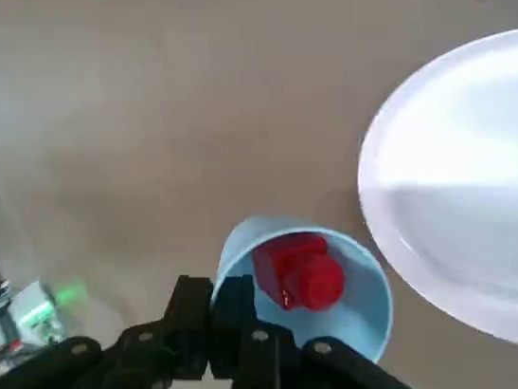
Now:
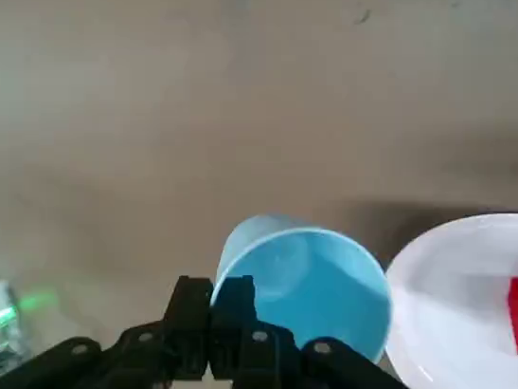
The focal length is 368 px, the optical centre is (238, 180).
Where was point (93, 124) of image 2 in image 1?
[77, 95]
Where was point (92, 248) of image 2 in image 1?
[102, 222]
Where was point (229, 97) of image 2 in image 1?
[186, 20]
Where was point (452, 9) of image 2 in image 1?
out of view
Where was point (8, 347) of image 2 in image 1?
[51, 339]
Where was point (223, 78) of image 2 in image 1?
[177, 1]
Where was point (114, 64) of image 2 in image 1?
[81, 24]
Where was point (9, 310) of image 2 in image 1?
[47, 304]
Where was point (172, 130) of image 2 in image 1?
[144, 75]
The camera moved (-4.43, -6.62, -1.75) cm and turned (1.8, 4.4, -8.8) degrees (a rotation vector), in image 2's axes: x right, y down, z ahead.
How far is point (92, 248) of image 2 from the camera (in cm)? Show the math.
Same point in image 1: (102, 222)
Lens distortion: small
Without the rotation = (102, 222) rotated by (-1.8, -4.4, 8.8) degrees = (62, 211)
Shift in y = 211 - 248 = -37 px
Pixels from centre = 211 - 180 = 31 px
Depth = (focal length * move down - pixels from centre * move ahead) / shift = (368 * (-6.62) - 31 * (-1.75)) / (-37) = (-2436.16 - (-54.25)) / (-37) = -2381.91 / (-37) = 64.4 cm
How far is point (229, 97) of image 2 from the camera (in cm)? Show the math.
Same point in image 1: (186, 20)
Lens distortion: small
Without the rotation = (186, 20) rotated by (-1.8, -4.4, 8.8) degrees = (182, 24)
Shift in y = 24 - 97 = -73 px
Pixels from centre = 24 - 180 = -156 px
Depth = (focal length * move down - pixels from centre * move ahead) / shift = (368 * (-6.62) - (-156) * (-1.75)) / (-73) = (-2436.16 - 273) / (-73) = -2709.16 / (-73) = 37.1 cm
